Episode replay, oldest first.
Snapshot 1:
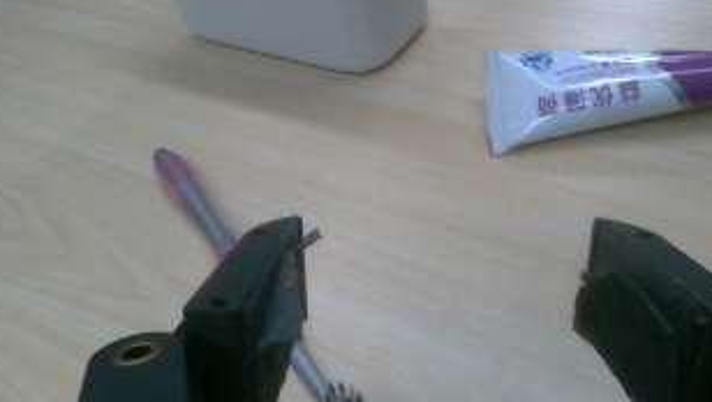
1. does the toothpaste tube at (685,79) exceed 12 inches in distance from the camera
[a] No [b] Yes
a
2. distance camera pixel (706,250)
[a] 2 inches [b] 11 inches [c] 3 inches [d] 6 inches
d
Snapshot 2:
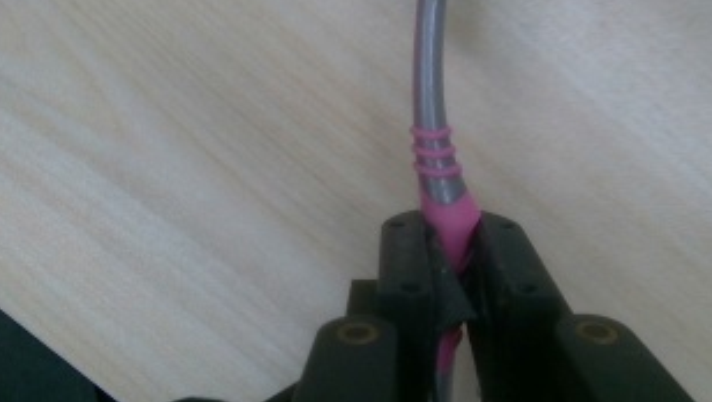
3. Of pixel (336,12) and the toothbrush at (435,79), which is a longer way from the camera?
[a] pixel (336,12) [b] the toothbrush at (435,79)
a
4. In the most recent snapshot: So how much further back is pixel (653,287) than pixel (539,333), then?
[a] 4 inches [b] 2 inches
b
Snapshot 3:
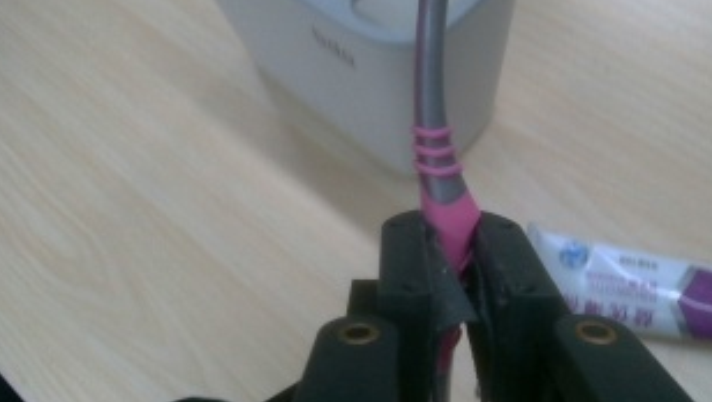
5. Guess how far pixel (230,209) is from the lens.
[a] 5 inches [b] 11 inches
b
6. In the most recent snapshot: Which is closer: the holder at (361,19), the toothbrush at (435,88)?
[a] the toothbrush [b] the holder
a
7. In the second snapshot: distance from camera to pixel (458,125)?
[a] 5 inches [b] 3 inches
a
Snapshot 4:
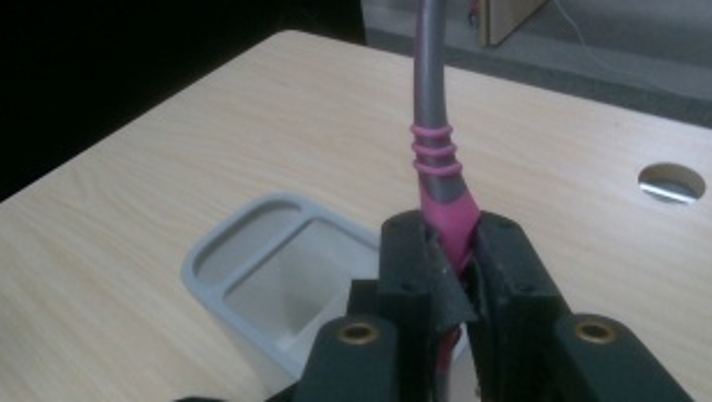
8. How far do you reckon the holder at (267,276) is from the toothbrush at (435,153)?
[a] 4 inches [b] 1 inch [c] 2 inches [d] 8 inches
d
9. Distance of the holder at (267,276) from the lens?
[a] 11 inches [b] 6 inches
a
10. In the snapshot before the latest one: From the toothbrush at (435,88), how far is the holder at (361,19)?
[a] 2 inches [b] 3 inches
b
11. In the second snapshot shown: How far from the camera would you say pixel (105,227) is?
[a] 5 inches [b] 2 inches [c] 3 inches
a
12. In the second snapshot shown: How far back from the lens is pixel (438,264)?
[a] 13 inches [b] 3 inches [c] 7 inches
b
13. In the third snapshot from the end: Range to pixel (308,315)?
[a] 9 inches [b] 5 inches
b
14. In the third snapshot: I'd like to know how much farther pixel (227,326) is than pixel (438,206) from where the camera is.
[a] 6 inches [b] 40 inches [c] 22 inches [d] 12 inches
a
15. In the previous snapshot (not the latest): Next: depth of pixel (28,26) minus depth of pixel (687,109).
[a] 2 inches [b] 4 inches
b
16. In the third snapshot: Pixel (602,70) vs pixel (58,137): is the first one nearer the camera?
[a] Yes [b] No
a
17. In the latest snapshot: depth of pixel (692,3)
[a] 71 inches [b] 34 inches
a
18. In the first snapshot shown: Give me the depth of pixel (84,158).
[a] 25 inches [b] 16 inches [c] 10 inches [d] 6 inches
c
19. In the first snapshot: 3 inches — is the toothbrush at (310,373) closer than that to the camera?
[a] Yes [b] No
b
